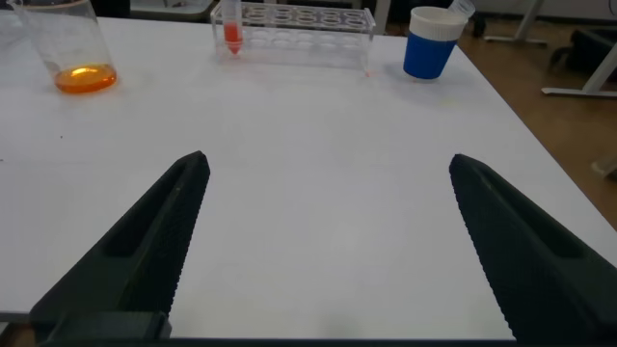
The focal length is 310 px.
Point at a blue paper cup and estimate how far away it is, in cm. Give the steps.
Position in the image: (438, 24)
Edges: (408, 39), (453, 46)
Apparent span = sqrt((453 - 408)^2 + (46 - 39)^2) = 46 px
Actual span: about 6.4 cm
Distance from the camera = focal length * actual span / apparent span = 310 * 6.4 / 46 = 43.1 cm
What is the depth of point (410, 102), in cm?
44.6
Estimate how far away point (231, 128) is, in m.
0.38
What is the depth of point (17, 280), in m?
0.23
